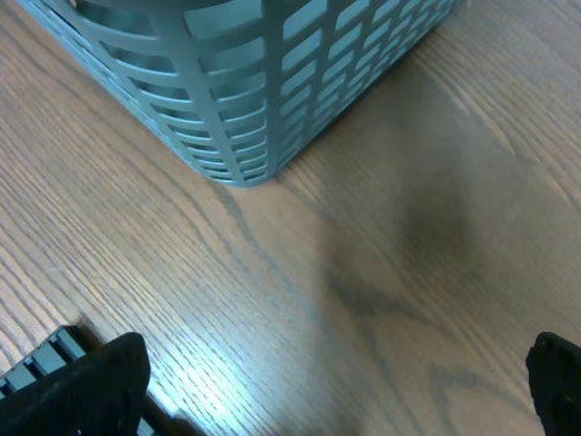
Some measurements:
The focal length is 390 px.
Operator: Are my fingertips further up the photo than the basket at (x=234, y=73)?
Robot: No.
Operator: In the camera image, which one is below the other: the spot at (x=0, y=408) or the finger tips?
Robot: The spot at (x=0, y=408).
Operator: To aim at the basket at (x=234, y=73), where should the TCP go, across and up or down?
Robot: Left 1.6 inches, then up 2.2 inches.
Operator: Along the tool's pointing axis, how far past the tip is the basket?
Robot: About 3.8 inches.
